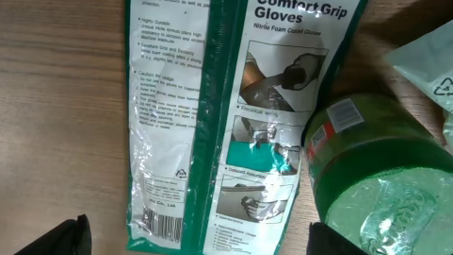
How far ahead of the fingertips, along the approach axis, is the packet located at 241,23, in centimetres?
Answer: 11.1
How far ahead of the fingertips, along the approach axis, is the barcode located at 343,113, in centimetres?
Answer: 8.8
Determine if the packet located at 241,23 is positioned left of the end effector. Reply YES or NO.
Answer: NO
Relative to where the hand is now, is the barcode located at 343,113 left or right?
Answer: right
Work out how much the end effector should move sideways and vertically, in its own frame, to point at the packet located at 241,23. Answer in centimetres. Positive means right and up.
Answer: (2.8, 5.2)
